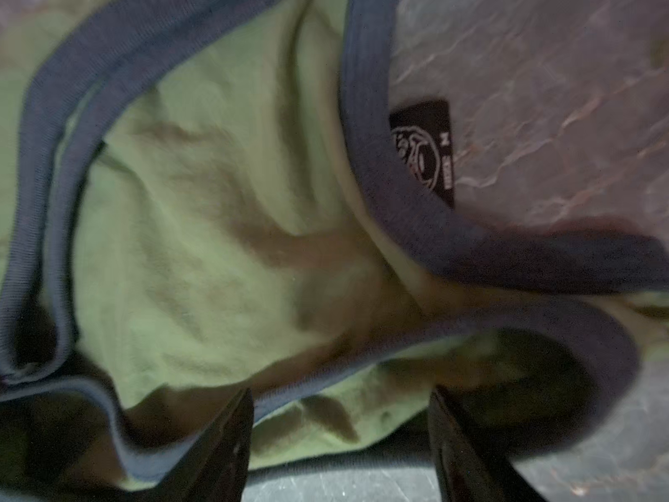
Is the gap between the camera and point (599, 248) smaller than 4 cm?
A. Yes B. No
B
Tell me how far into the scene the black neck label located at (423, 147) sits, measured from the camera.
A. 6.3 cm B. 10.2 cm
B
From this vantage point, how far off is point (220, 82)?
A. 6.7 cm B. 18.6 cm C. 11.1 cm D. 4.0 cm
C
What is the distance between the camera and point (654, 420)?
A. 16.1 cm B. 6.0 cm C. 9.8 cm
C
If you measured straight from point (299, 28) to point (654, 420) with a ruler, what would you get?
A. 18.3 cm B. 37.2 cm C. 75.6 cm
A
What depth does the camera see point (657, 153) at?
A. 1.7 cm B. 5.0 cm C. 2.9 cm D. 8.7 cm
D
